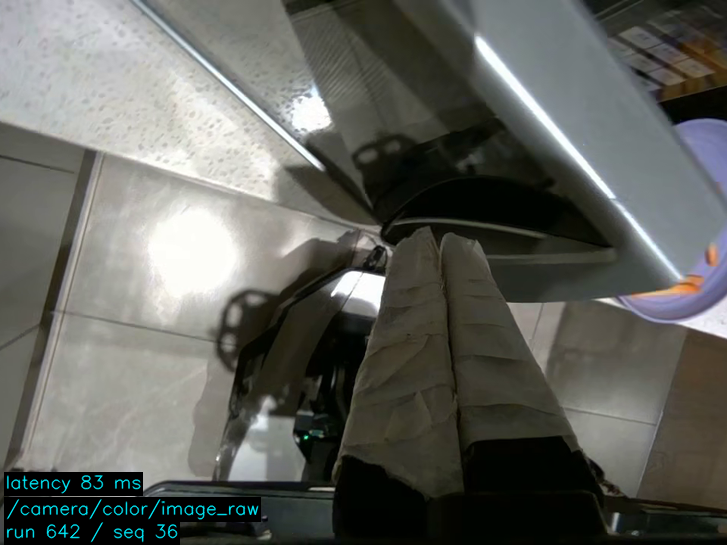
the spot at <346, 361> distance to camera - 1081 millimetres
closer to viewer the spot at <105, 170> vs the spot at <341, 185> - the spot at <341, 185>
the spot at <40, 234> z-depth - 939 millimetres
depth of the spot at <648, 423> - 1620 millimetres
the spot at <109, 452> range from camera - 1154 millimetres
